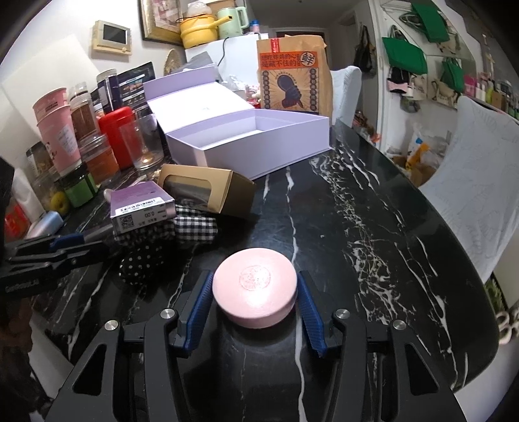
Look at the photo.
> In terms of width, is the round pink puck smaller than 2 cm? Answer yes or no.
no
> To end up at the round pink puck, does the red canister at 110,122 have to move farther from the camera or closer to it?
closer
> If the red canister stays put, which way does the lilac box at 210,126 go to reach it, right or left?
left
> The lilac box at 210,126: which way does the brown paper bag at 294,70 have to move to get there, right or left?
left
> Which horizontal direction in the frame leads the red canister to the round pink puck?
right
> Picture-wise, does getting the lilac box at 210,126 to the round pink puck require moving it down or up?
down
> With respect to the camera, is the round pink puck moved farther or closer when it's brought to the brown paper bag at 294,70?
farther
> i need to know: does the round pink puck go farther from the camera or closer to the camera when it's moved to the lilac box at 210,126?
farther
